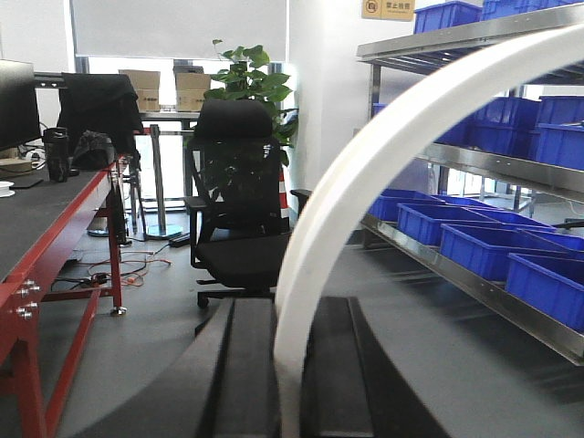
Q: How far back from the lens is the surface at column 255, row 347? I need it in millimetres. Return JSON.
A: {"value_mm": 87}
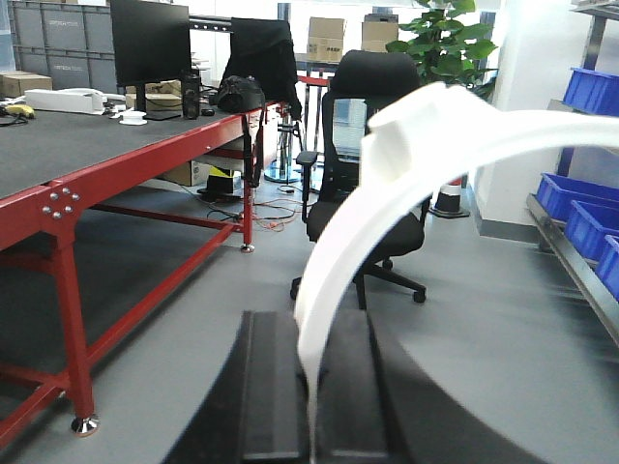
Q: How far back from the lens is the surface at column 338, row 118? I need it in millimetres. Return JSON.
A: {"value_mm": 2204}
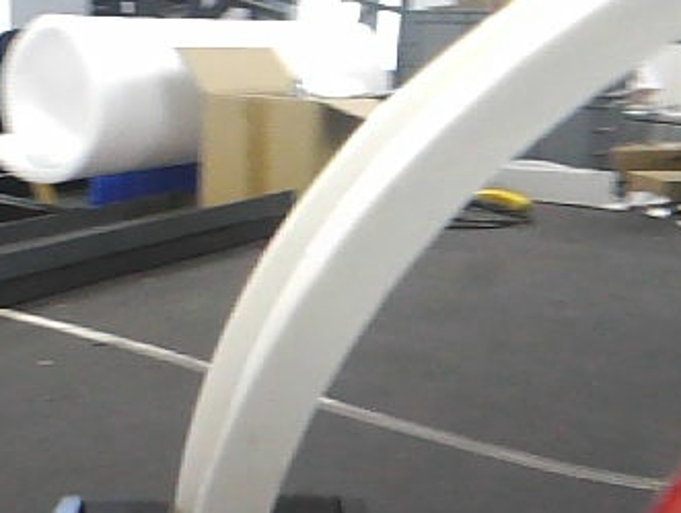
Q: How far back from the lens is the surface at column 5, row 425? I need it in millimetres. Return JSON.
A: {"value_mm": 987}
